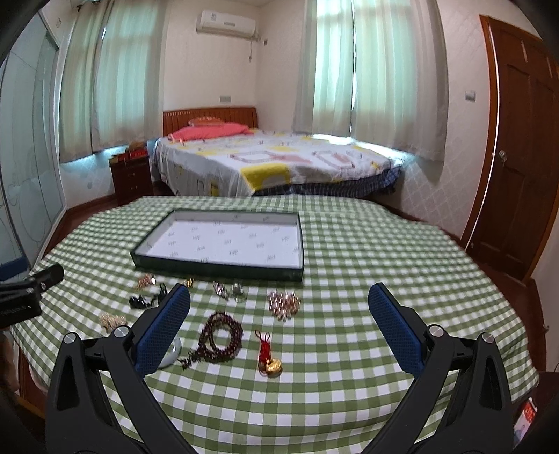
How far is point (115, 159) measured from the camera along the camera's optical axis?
1.669 meters

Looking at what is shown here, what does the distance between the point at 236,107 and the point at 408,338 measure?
315.6cm

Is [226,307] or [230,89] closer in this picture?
[226,307]

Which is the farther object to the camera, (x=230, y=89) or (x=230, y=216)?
(x=230, y=89)

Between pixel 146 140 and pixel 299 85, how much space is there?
1.858 metres

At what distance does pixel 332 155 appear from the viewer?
4.147ft

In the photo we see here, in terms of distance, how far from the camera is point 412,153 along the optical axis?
1.433 m

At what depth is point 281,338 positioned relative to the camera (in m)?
0.257

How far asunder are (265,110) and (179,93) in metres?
1.220

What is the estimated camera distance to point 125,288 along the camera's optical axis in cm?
30.7

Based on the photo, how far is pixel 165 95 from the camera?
2.004m

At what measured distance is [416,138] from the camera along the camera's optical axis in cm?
135.2

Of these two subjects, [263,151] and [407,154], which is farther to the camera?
[407,154]

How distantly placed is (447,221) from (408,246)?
1.415 meters

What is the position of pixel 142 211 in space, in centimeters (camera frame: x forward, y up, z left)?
(59.2, 4.5, 44.1)

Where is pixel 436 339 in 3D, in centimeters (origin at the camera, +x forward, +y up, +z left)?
(5.6, -4.3, -5.9)

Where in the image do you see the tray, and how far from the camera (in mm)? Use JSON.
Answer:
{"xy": [217, 267], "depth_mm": 343}

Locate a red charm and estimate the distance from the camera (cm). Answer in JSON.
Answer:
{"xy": [267, 353], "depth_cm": 22.6}

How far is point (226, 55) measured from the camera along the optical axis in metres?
2.233

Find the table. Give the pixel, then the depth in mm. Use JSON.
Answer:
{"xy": [349, 244], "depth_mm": 462}
